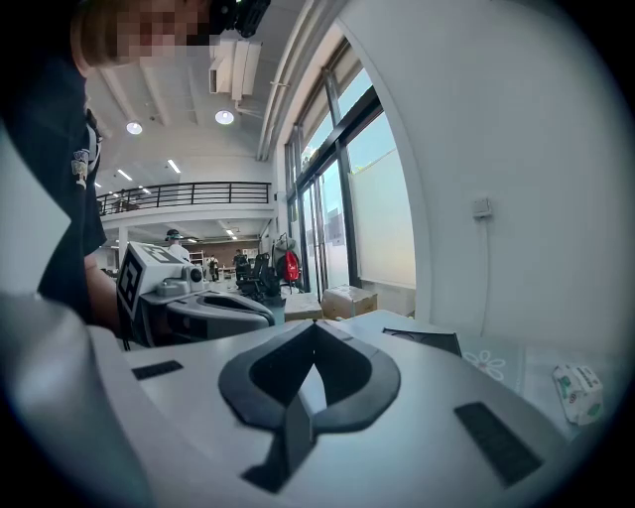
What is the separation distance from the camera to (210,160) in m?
3.945

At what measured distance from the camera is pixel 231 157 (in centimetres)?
423.4

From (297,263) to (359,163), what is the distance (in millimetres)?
2191

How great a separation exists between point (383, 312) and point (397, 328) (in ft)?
0.656

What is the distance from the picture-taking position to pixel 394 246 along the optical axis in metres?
1.336

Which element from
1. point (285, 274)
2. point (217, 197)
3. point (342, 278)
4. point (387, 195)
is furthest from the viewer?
point (217, 197)

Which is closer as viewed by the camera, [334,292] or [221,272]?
[334,292]

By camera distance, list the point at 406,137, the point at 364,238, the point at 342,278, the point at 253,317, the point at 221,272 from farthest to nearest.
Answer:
the point at 221,272 > the point at 342,278 > the point at 364,238 > the point at 406,137 > the point at 253,317

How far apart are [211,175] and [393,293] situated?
5.753m

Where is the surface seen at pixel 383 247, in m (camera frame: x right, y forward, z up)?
(0.678, 1.456, 0.020)

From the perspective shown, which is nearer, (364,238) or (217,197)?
(364,238)

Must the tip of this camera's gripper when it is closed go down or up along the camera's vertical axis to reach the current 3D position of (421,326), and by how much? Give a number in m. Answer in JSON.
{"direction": "down", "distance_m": 0.309}

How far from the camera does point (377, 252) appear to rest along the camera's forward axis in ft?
5.046

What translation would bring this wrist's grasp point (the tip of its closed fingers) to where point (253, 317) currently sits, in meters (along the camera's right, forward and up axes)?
(-0.048, 0.011, -0.006)

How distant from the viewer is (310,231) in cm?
301.1

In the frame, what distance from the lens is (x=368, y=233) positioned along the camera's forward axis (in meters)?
1.626

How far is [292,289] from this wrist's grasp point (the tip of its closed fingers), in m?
3.204

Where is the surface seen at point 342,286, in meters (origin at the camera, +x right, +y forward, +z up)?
(0.291, 1.663, -0.419)

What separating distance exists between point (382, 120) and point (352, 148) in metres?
0.537

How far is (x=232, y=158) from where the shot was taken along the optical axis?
4.249 metres

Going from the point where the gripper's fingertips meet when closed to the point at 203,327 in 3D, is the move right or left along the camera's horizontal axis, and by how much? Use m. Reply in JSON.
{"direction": "left", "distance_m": 0.091}

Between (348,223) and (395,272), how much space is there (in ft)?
2.654

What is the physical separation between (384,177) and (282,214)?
3.191m

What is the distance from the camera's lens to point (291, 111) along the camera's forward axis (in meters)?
2.885

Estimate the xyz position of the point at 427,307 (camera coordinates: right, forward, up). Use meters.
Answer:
(0.622, 0.705, -0.327)

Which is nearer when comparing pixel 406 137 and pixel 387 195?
pixel 406 137

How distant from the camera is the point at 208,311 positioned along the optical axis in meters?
0.112
